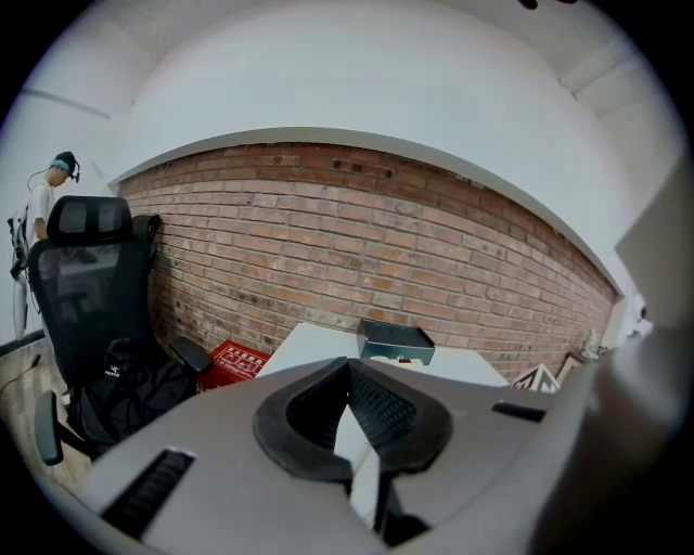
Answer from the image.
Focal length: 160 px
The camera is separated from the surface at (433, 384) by 6.9 cm.
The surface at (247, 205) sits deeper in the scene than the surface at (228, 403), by 54.7 cm.
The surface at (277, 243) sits 60.8 cm from the camera.
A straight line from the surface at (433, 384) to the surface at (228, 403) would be 9.5 cm long.
